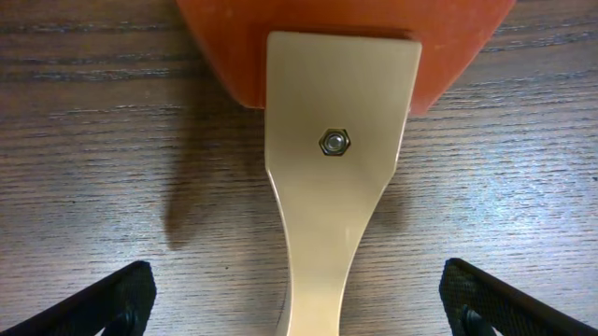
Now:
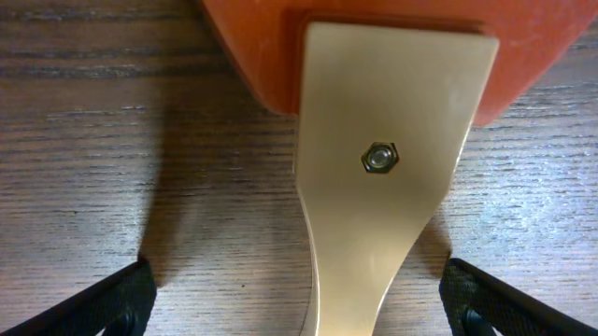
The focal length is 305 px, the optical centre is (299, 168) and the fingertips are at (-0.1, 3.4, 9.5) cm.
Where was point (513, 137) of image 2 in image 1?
[454, 126]
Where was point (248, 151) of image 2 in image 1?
[227, 143]
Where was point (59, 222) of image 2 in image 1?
[58, 212]
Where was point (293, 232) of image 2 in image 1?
[270, 216]
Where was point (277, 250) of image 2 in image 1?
[255, 233]
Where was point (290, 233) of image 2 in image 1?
[266, 217]
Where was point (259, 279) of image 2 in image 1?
[241, 261]
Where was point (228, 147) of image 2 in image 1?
[209, 140]
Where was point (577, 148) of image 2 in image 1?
[509, 135]
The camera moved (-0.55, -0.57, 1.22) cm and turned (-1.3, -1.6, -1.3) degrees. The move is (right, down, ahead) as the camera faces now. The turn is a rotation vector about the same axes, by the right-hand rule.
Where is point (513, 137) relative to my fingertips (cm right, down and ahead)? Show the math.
Match in image 1: (454, 126)
Lens distortion: small
Without the rotation = (454, 126) rotated by (1.3, 1.6, 1.3) degrees = (466, 122)
Parallax in x = 466 - 513 = -47 px
Pixels from centre = 466 - 299 = 167 px
Depth = (focal length × move right - pixels from centre × move ahead) / parallax = (305 × (-0.55) - 167 × 1.22) / (-47) = (-167.75 - 203.74) / (-47) = -371.49 / (-47) = 7.9 cm
Right of the camera = (x - centre x) × depth / focal length = (513 - 299) × 7.9 / 305 = 5.5 cm
Down from the camera = (y - centre y) × depth / focal length = (137 - 168) × 7.9 / 305 = -0.8 cm
Offset = (right, down, depth) - fingertips = (5.5, -0.8, 7.9) - (-0.1, 3.4, 9.5) = (5.6, -4.2, -1.6) cm
Between the fingers? no
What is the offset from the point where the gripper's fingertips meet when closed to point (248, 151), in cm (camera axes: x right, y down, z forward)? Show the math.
Match in image 1: (227, 143)
Lens distortion: small
Without the rotation = (227, 143) rotated by (1.3, 1.6, 1.3) degrees = (236, 135)
Parallax in y = 135 - 151 = -16 px
Pixels from centre = 135 - 168 = -33 px
Depth = (focal length × move down - pixels from centre × move ahead) / parallax = (305 × (-0.57) - (-33) × 1.22) / (-16) = (-173.85 - (-40.26)) / (-16) = -133.59 / (-16) = 8.3 cm
Right of the camera = (x - centre x) × depth / focal length = (248 - 299) × 8.3 / 305 = -1.4 cm
Down from the camera = (y - centre y) × depth / focal length = (151 - 168) × 8.3 / 305 = -0.5 cm
Offset = (right, down, depth) - fingertips = (-1.4, -0.5, 8.3) - (-0.1, 3.4, 9.5) = (-1.3, -3.9, -1.2) cm
Between the fingers? no
